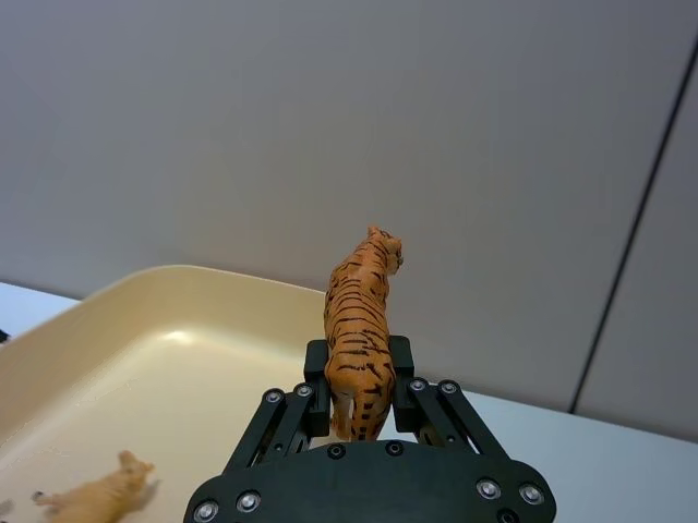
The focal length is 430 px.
**Question:** Range to the box @ column 164, row 315 in millimeters? Roughly is fine. Just the number.
**Answer:** 459

**Question:** In this picture, how far from the camera is pixel column 243, row 377 in millimeters? Roughly is fine. Just the number.
**Answer:** 418

**Question:** Is the tiger @ column 359, row 315 out past 80 mm from the camera? Reply YES or NO.
**Answer:** YES

**Question:** Is pixel column 383, row 252 less than 100 mm from the camera? Reply YES or NO.
**Answer:** NO

**Question:** Ranking pixel column 341, row 73 and pixel column 158, row 380 by distance from the camera, which comes out farther?
**Answer:** pixel column 158, row 380

